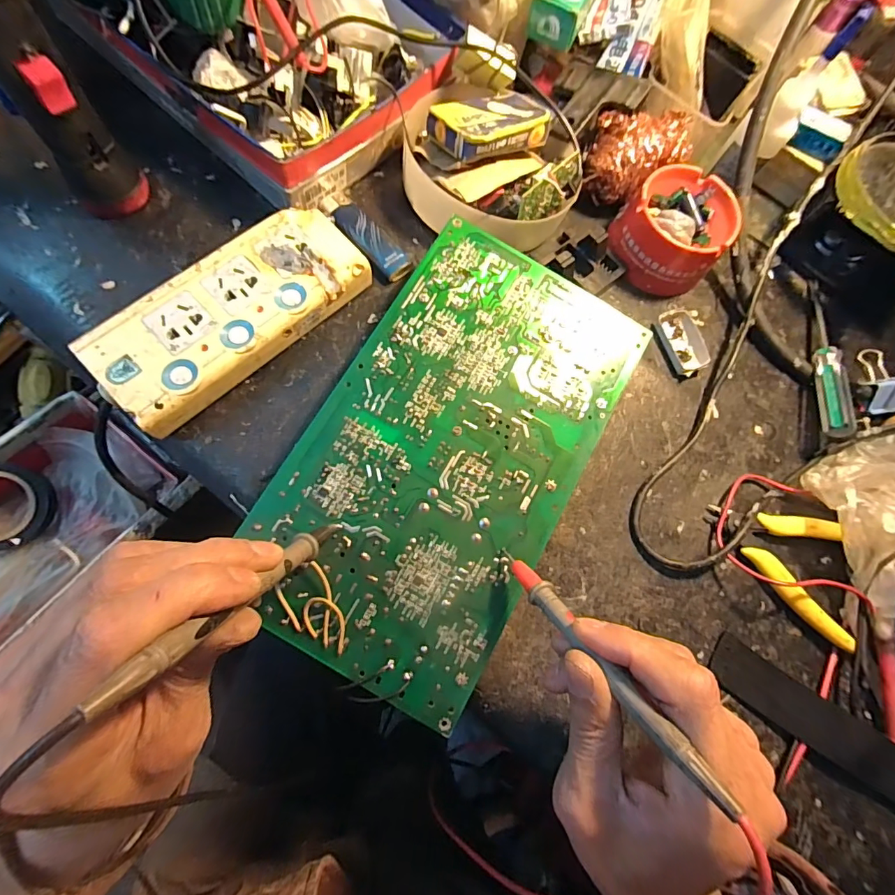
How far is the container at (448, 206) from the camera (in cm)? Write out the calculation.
Opposite edges: (413, 106), (539, 247)
Actual size across the line of sight ≈ 14.2 cm
Apparent size = √((539 - 413)² + (247 - 106)²) = 189 px
Focal length ≈ 450 px
Distance = focal length · actual size / apparent size = 450 · 14.2 / 189 = 33.8 cm
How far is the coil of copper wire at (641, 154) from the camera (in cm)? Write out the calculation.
Opposite edges: (584, 155), (689, 155)
Actual size across the line of sight ≈ 8.3 cm
Apparent size = 689 - 584 = 105 px
Distance = focal length · actual size / apparent size = 450 · 8.3 / 105 = 35.6 cm
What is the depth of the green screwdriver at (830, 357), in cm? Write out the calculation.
Opposite edges: (815, 287), (841, 440)
Actual size across the line of sight ≈ 12.2 cm
Apparent size = √((841 - 815)² + (440 - 287)²) = 155 px
Distance = focal length · actual size / apparent size = 450 · 12.2 / 155 = 35.4 cm
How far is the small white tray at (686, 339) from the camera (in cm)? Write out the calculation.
Opposite edges: (669, 311), (697, 373)
Actual size across the line of sight ≈ 5.3 cm
Apparent size = √((697 - 669)² + (373 - 311)²) = 68 px
Distance = focal length · actual size / apparent size = 450 · 5.3 / 68 = 35.1 cm
